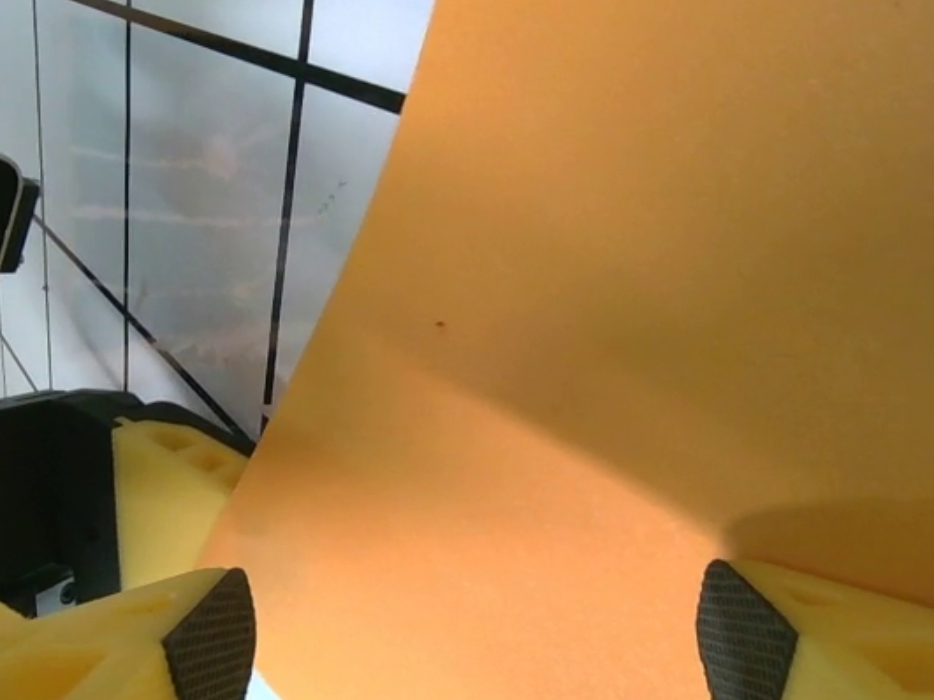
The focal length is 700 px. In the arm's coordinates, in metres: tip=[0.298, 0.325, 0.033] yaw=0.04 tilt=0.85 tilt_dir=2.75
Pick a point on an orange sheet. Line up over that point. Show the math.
Orange sheet: pixel (676, 306)
Where the gripper would land: (590, 544)
Offset right in the picture ≈ 0.015 m
Offset up in the picture ≈ 0.038 m
Picture right, in the arm's axes = (cos(yaw), sin(yaw)) = (cos(0.04), sin(0.04)) = (0.999, 0.040)
Picture up, in the arm's axes = (-sin(yaw), cos(yaw)) = (-0.040, 0.999)
Move = offset right * picture right + offset up * picture up = 0.015 * (0.999, 0.040) + 0.038 * (-0.040, 0.999) = (0.013, 0.039) m
New position = tip + move = (0.298, 0.325) + (0.013, 0.039) = (0.311, 0.364) m
Length of the move = sqrt(0.013^2 + 0.039^2) = 0.041 m
Lined up already (within 0.02 m)? 0.041 >= 0.02, so no
